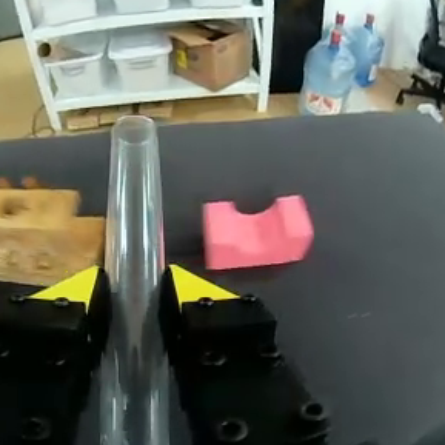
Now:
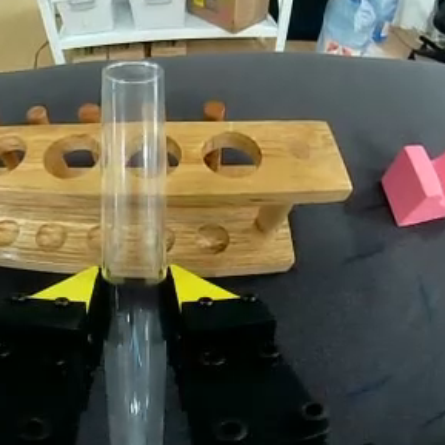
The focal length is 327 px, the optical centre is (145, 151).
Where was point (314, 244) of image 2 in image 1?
hidden
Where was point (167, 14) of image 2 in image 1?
[151, 77]
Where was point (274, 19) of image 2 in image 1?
[257, 74]
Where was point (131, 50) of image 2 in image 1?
[121, 111]
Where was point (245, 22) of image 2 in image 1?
[226, 80]
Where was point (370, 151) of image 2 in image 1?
hidden
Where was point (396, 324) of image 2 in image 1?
hidden
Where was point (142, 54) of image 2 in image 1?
[130, 115]
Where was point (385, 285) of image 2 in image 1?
hidden
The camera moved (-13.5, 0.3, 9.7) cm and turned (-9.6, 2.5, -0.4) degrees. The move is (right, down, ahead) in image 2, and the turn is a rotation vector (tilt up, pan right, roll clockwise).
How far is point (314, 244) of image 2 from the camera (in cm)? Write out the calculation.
Same point in image 1: hidden, so can't triangulate
Depth by eye ≈ 17.3 cm
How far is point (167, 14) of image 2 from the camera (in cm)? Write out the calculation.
Same point in image 1: (151, 77)
Lens distortion: too large to triangulate
Depth by eye ≈ 139.6 cm
